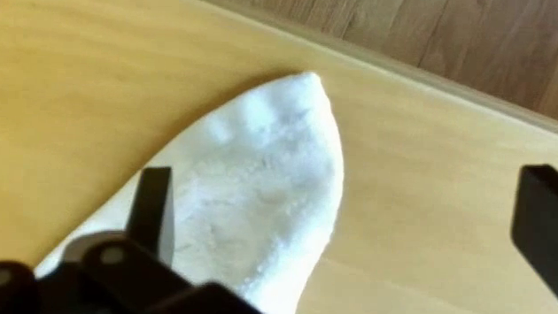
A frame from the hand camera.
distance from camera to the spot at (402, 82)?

about 19.2 cm

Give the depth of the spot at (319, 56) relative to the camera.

about 18.9 cm

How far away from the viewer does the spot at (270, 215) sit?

about 19.0 cm

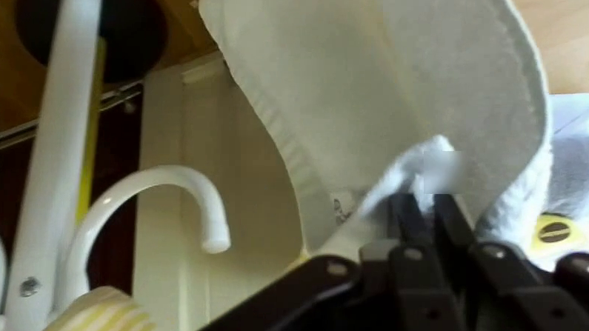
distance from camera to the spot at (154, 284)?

about 120.8 cm

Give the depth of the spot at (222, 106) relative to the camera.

about 150.0 cm

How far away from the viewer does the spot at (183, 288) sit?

about 118.9 cm

